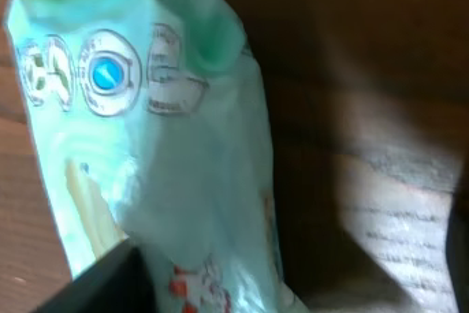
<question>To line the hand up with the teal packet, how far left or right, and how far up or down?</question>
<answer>Roughly 2.6 cm left and 4.4 cm up.</answer>
